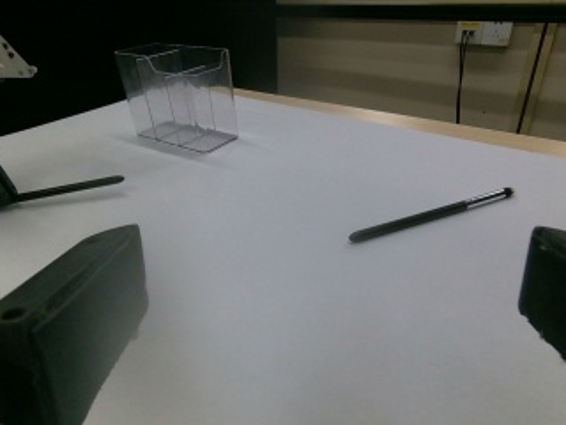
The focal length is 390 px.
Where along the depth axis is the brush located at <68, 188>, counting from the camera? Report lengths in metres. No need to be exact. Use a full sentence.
The camera sees the brush located at <68, 188> at a depth of 0.36 m.

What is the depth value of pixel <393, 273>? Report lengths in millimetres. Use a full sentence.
From where the picture was taken, pixel <393, 273> is about 245 mm away.

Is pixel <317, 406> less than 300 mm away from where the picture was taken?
Yes

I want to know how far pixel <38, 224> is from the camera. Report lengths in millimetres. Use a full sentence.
The z-distance from the camera to pixel <38, 224> is 327 mm.

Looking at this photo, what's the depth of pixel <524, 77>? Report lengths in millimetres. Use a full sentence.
Pixel <524, 77> is at a depth of 1262 mm.

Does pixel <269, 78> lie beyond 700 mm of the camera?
Yes

